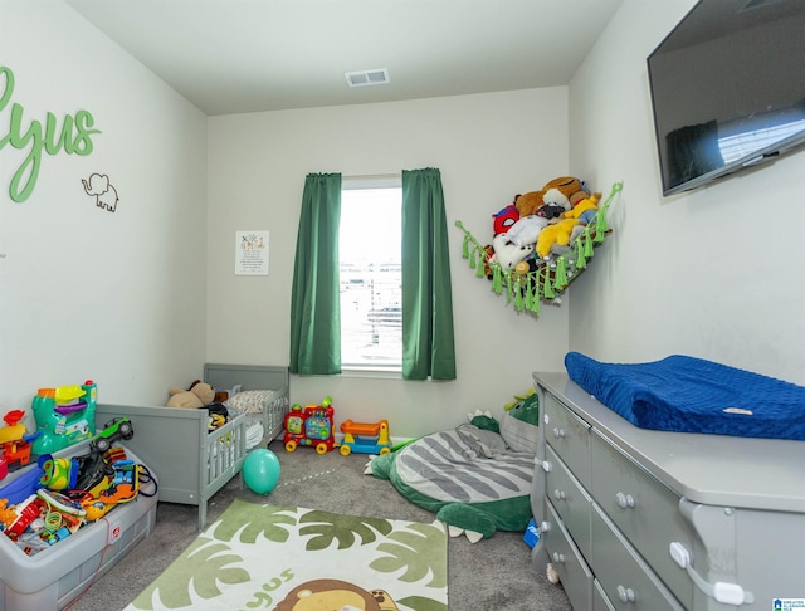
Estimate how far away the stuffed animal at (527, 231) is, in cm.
233.0
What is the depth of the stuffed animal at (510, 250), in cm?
239.3
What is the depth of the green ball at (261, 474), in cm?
215.8
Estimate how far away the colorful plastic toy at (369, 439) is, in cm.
283.4
